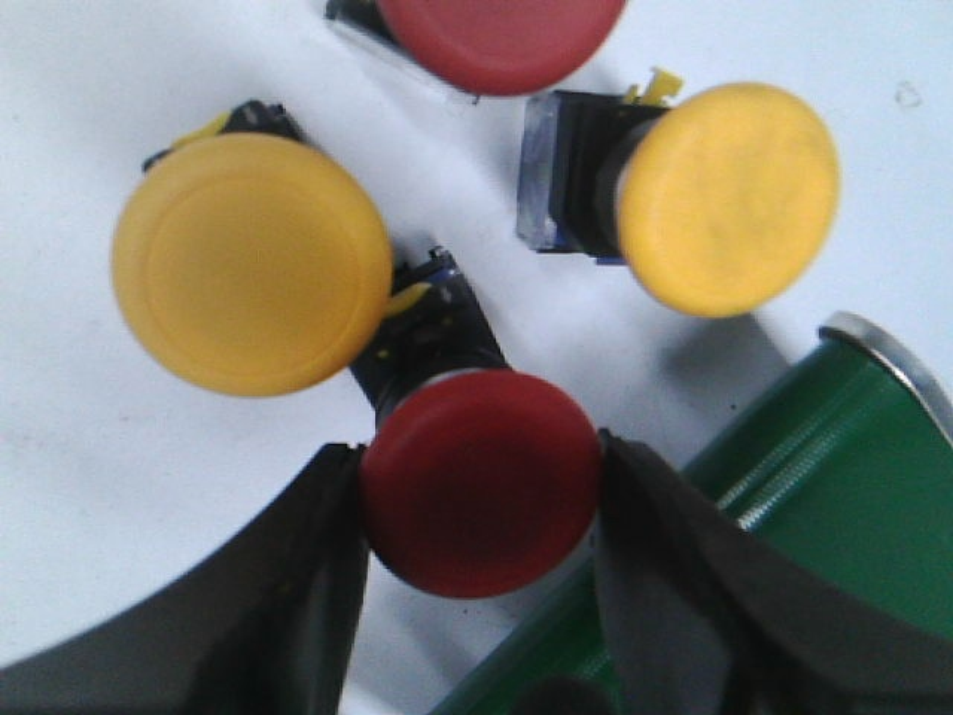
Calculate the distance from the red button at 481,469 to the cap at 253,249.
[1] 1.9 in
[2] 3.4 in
[1] 1.9 in
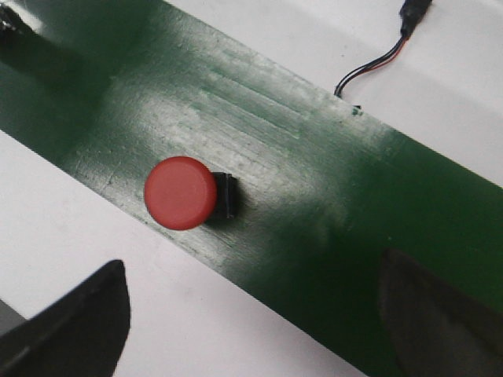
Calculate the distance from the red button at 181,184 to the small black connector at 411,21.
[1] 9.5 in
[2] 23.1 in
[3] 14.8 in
[1] 9.5 in
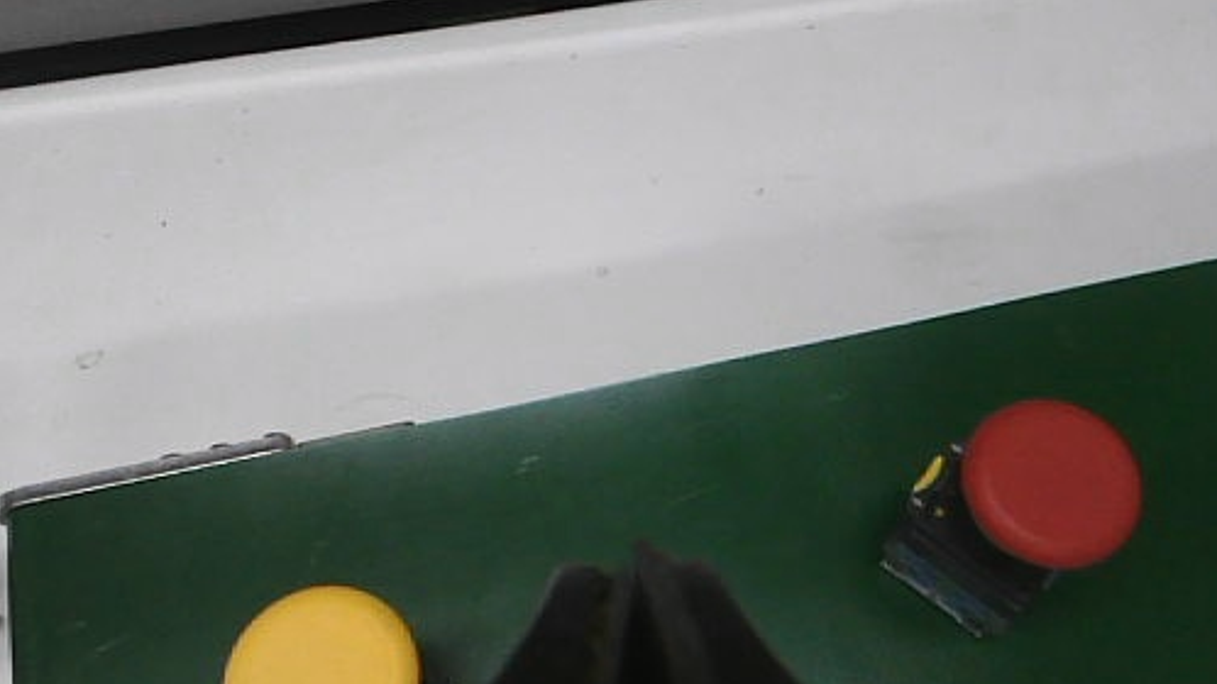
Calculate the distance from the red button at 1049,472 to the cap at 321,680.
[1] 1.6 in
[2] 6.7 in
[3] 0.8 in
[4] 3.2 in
[2] 6.7 in
